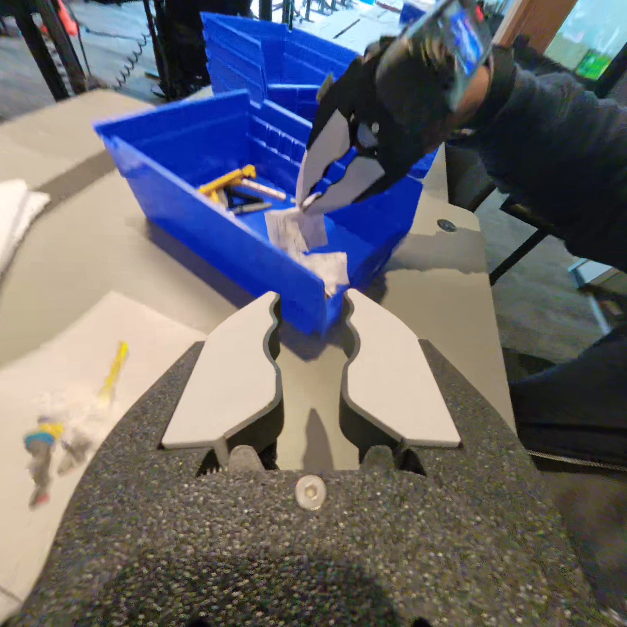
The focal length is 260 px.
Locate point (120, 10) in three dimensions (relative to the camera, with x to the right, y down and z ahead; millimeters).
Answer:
(-2538, -3969, 3451)

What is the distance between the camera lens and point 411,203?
0.32 metres

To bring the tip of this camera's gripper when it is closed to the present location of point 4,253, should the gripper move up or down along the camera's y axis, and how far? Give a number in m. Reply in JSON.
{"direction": "up", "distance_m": 0.050}

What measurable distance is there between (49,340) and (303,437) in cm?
24.1

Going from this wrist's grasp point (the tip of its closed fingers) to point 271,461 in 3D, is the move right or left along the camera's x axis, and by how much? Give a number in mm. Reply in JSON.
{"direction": "left", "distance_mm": 33}

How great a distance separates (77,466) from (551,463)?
0.41m

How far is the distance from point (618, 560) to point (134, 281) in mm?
473

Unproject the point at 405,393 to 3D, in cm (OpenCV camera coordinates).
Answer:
(2.6, 2.3, 7.4)

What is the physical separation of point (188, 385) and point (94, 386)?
0.20 meters

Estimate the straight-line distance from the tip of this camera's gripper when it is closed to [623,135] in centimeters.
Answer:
34.4

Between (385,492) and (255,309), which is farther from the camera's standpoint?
(255,309)

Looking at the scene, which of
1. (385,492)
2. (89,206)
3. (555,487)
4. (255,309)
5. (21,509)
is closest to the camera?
(385,492)

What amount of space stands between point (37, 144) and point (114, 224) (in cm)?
21.4

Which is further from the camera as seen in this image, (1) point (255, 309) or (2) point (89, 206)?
(2) point (89, 206)

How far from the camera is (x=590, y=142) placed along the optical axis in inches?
9.81

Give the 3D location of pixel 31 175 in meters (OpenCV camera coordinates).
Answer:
(-0.368, -0.180, 0.343)

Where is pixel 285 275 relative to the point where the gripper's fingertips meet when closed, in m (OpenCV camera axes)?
(-0.023, -0.022, 0.078)

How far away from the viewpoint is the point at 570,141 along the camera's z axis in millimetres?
248

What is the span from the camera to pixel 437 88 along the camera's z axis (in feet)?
0.41

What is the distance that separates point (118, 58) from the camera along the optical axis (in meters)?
2.60

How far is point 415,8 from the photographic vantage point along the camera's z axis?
9.151ft

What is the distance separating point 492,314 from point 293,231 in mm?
284

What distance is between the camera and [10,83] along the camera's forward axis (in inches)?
78.82

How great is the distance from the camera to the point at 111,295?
0.27 m

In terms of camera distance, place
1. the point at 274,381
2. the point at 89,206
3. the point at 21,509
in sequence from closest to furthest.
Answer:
the point at 274,381, the point at 21,509, the point at 89,206

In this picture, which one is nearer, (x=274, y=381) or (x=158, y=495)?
(x=158, y=495)

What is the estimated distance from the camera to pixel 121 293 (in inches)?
10.72
